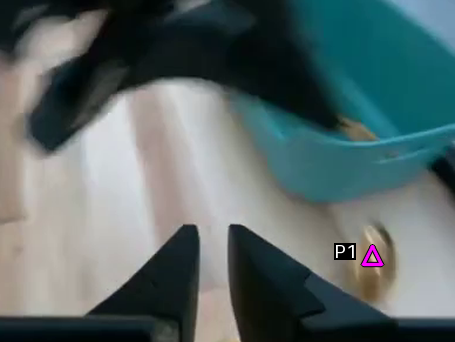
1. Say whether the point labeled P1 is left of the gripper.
No.
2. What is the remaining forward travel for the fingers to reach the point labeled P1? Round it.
13cm.
